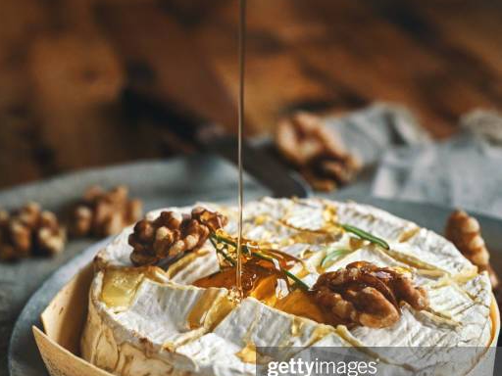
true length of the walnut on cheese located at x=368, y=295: 0.03 m.
